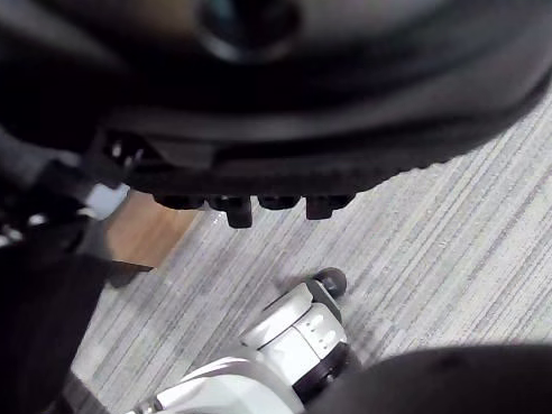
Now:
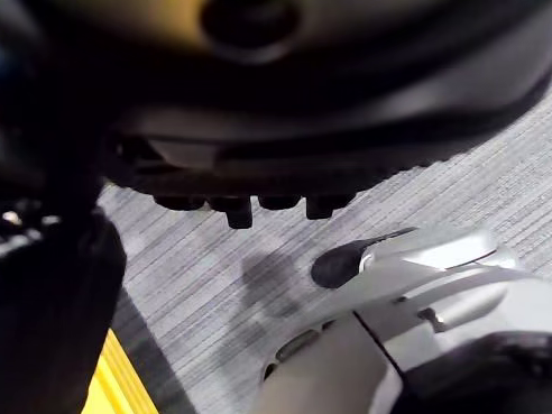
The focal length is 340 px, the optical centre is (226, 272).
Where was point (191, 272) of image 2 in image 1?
[151, 365]
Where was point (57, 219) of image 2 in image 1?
on the gripper
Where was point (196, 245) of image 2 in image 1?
[150, 339]
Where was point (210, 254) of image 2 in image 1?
[164, 344]
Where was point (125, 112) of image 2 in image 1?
on the gripper
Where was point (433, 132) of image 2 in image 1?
on the gripper
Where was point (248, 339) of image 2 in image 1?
out of view
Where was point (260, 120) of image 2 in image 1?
on the gripper
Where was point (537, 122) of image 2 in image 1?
hidden
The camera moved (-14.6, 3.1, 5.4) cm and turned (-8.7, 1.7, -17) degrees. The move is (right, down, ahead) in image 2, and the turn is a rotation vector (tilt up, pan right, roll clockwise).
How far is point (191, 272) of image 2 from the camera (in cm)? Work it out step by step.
Match in image 1: (151, 365)
Lens distortion: small
Corrected for the turn = (151, 365) rotated by (8.7, -1.7, 17) degrees = (126, 286)
Disparity in x = 126 - 191 = -65 px
Pixels from centre = 126 - 226 = -100 px
Depth = (focal length * move right - pixels from centre * move ahead) / disparity = (340 * (-14.6) - (-100) * 5.4) / (-65) = (-4964 - (-540)) / (-65) = -4424 / (-65) = 68.1 cm
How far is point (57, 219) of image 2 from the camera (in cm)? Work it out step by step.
Match in image 1: it moves with the camera, so can't triangulate
Depth: about 5.1 cm
